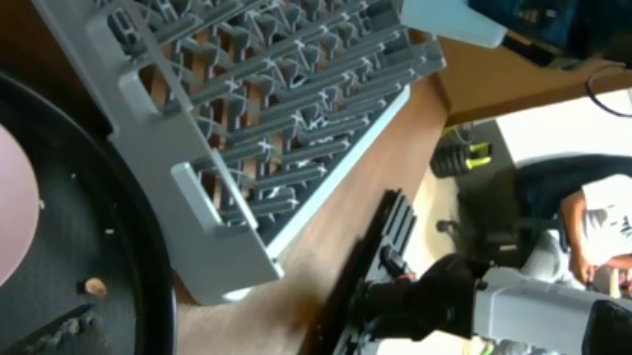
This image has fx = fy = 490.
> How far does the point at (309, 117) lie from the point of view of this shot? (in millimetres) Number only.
574
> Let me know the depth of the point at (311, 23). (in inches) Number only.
23.8
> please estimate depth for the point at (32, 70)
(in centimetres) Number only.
36.0
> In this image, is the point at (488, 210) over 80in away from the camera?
Yes
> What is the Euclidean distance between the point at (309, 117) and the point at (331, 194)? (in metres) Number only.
0.098
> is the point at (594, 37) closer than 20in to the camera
Yes
